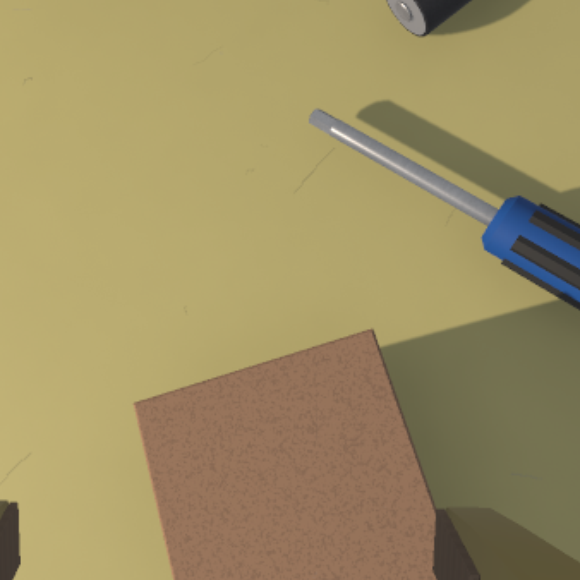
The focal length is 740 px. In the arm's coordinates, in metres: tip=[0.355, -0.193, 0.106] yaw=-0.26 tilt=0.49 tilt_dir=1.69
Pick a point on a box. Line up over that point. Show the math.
Box: at (296, 498)
Spot straight below the gripper: (299, 495)
Gap right in the image ≈ -0.001 m
Gap up in the image ≈ -0.001 m
Image right, in the arm's axes = (cos(yaw), sin(yaw)) = (cos(-0.26), sin(-0.26)) = (0.966, -0.257)
Image up, in the arm's axes = (-sin(yaw), cos(yaw)) = (0.257, 0.966)
Move = gap right × image right + gap up × image up = -0.001 × (0.966, -0.257) + (-0.001) × (0.257, 0.966) = (-0.001, -0.001) m
Target = tip + move = (0.355, -0.193) + (-0.001, -0.001) = (0.354, -0.194) m
Distance to move = √((-0.001)² + (-0.001)²) = 0.001 m
Lined up before moving (within 0.02 m)? 0.001 < 0.02, so yes
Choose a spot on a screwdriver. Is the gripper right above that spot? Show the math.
Screwdriver: at (536, 242)
Spot straight below the gripper: (299, 495)
Gap right in the image ≈ 0.077 m
Gap up in the image ≈ 0.079 m
Image right, in the arm's axes = (cos(yaw), sin(yaw)) = (cos(-0.26), sin(-0.26)) = (0.966, -0.257)
Image up, in the arm's axes = (-sin(yaw), cos(yaw)) = (0.257, 0.966)
Move = gap right × image right + gap up × image up = 0.077 × (0.966, -0.257) + 0.079 × (0.257, 0.966) = (0.095, 0.057) m
Target = tip + move = (0.355, -0.193) + (0.095, 0.057) = (0.450, -0.136) m
Distance to move = √(0.095² + 0.057²) = 0.111 m
Lined up (within 0.02 m)? 0.111 ≥ 0.02, so no
